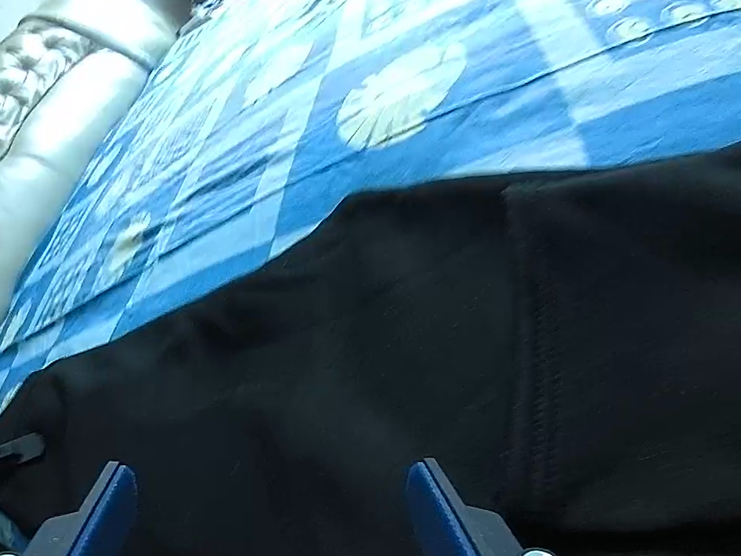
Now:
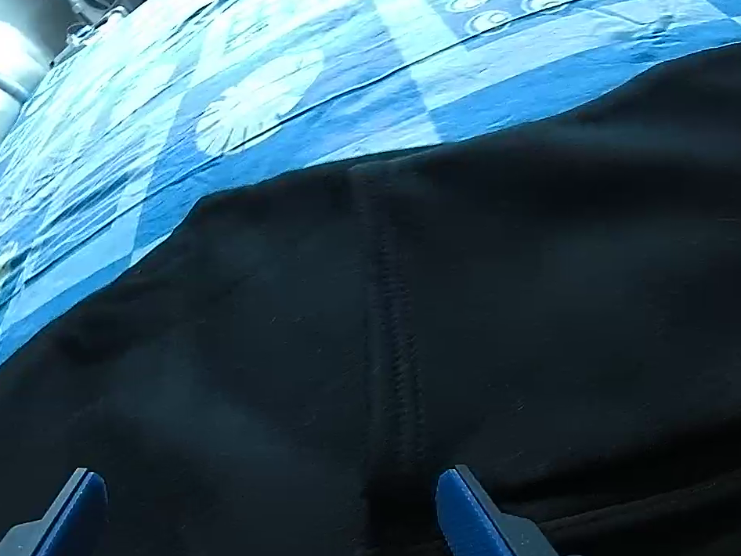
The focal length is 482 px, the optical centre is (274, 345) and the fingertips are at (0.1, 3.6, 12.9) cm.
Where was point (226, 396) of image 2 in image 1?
[369, 405]
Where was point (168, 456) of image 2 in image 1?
[304, 456]
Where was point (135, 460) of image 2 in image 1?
[271, 455]
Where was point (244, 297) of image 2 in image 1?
[392, 306]
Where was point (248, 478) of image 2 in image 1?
[383, 489]
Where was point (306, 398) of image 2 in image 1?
[447, 418]
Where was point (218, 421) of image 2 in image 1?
[359, 429]
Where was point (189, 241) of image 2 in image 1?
[337, 238]
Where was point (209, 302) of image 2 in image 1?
[357, 305]
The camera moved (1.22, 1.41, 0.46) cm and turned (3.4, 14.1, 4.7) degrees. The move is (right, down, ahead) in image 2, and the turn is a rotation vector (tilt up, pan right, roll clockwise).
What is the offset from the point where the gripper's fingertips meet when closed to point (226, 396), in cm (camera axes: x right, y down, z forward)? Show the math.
Match in image 1: (369, 405)
Lens distortion: small
Corrected for the turn = (369, 405) rotated by (-3.4, -14.1, -4.7) degrees = (255, 430)
Disparity in y = 430 − 396 = 34 px
Pixels from centre = 430 − 345 = 85 px
Depth = (focal length × move down − pixels from centre × move ahead) / disparity = (482 × 1.41 − 85 × 0.46) / 34 = (679.62 − 39.1) / 34 = 640.52 / 34 = 18.8 cm
Right of the camera = (x − centre x) × depth / focal length = (226 − 274) × 18.8 / 482 = -1.9 cm
Down from the camera = (y − centre y) × depth / focal length = (396 − 345) × 18.8 / 482 = 2.0 cm
From the fingertips = (right, down, depth) − fingertips = (-1.9, 2.0, 18.8) − (0.1, 3.6, 12.9) = (-2.0, -1.6, 5.9) cm
If I closed now, would that point be between the fingertips? no
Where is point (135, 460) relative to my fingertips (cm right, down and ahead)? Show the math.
Match in image 1: (271, 455)
Lens distortion: too large to triangulate
Depth by eye ≈ 20.0 cm
Right of the camera ≈ -6.0 cm
Down from the camera ≈ 5.0 cm
From the fingertips = (right, down, depth) − fingertips = (-6.0, 5.0, 20.0) − (0.1, 3.6, 12.9) = (-6.1, 1.4, 7.1) cm
If I closed now, would that point be between the fingertips? no
